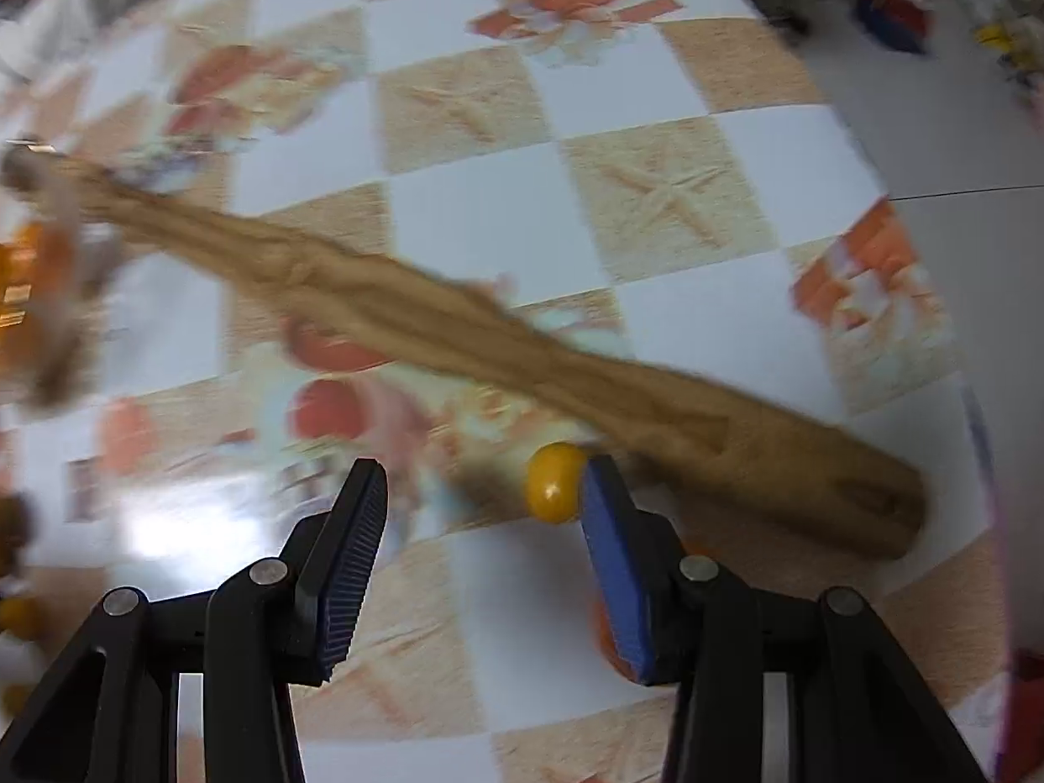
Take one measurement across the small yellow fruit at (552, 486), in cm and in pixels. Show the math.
Actual size ≈ 2.0 cm
Endpoints: (546, 522), (561, 442)
Size in pixels = √((561 − 546)² + (522 − 442)²) = 81 px
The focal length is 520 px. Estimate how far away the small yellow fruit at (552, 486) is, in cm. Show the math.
Depth = focal length × actual size / size in pixels = 520 × 2.0 / 81 = 12.8 cm
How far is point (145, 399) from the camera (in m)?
0.163
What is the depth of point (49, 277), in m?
0.157
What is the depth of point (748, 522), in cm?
13.2
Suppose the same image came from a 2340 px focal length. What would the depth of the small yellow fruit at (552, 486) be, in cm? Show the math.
Depth = focal length × actual size / size in pixels = 2340 × 2.0 / 81 = 57.8 cm
